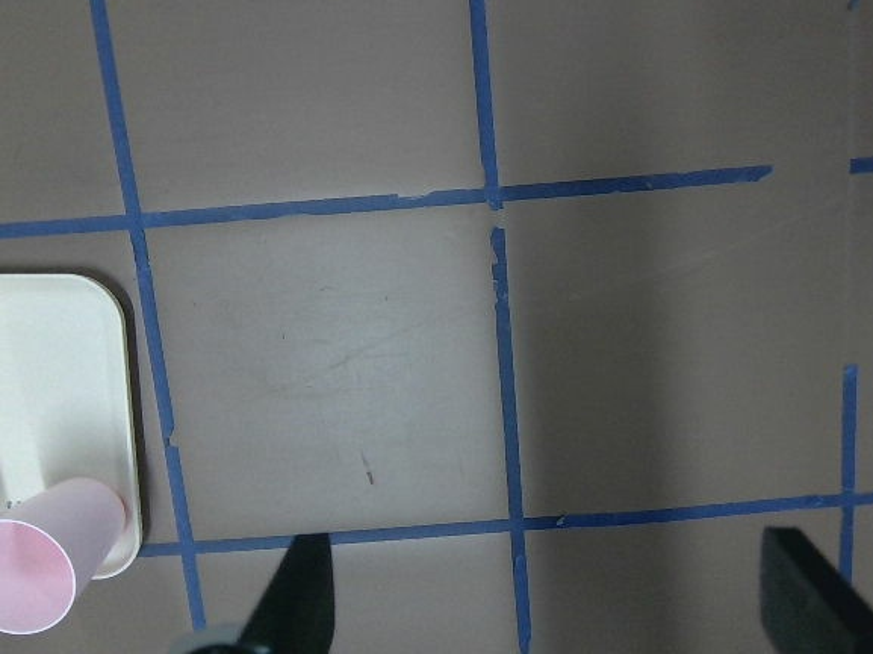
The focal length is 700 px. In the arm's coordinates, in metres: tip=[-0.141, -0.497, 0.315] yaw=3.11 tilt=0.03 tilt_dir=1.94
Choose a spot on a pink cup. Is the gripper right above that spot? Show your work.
Pink cup: pixel (62, 532)
Spot straight below the gripper: (503, 309)
Offset right in the picture ≈ -0.274 m
Offset up in the picture ≈ -0.120 m
Picture right, in the arm's axes = (cos(yaw), sin(yaw)) = (cos(3.11), sin(3.11)) = (-1.000, 0.032)
Picture up, in the arm's axes = (-sin(yaw), cos(yaw)) = (-0.032, -1.000)
Move = offset right × picture right + offset up × picture up = -0.274 × (-1.000, 0.032) + (-0.120) × (-0.032, -1.000) = (0.278, 0.111) m
New position = tip + move = (-0.141, -0.497) + (0.278, 0.111) = (0.137, -0.386) m
Length of the move = √(0.278² + 0.111²) = 0.299 m
Lined up (within 0.02 m)? 0.299 ≥ 0.02, so no
